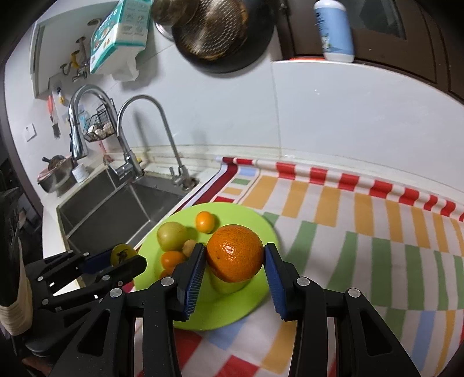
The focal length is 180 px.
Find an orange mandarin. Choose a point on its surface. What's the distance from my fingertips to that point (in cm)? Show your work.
Where the fingertips would meet: at (235, 248), depth ≈ 12.9 cm
Orange mandarin: at (235, 252), depth ≈ 10.8 cm
Ahead = object depth - fingertip depth = 10.8 - 12.9 = -2.1 cm
Right of the fingertips ≈ -0.1 cm
Down from the fingertips ≈ -0.4 cm
Distance = sqrt(ahead^2 + right^2 + down^2) = sqrt((-2.1)^2 + (-0.1)^2 + (-0.4)^2) = 2.1 cm
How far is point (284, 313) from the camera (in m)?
0.064
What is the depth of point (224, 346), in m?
0.151
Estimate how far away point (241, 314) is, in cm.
16.6
